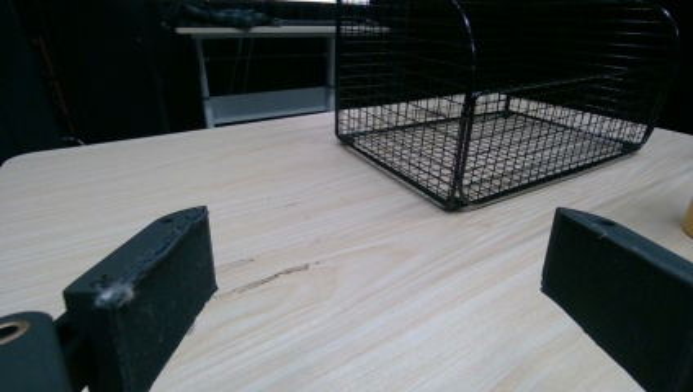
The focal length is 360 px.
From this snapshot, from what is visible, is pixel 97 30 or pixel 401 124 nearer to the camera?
pixel 401 124

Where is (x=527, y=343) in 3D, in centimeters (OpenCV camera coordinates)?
(9.2, 7.5, 18.0)

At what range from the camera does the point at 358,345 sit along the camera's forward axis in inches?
7.02

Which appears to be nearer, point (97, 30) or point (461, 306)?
point (461, 306)

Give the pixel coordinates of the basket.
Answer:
[509,106]

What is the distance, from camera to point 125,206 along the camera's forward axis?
29.5 centimetres

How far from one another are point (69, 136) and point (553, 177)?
183.8cm

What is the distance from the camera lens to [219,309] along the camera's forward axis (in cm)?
19.9

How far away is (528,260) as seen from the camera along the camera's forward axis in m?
0.24

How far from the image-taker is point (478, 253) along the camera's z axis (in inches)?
9.74

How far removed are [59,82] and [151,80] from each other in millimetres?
338

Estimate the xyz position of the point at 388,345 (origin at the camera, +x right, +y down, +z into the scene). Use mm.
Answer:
(21, 75, 178)

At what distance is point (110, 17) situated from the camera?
4.745 feet

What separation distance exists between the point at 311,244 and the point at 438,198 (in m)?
0.12

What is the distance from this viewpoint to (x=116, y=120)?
1.59 metres

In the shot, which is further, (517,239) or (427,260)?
(517,239)

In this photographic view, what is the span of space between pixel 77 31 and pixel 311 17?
1028 millimetres

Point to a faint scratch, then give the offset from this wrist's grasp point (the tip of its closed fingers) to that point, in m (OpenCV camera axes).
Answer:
(263, 278), offset (-0.061, 0.044, 0.108)

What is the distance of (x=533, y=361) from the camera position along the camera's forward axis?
0.17 m
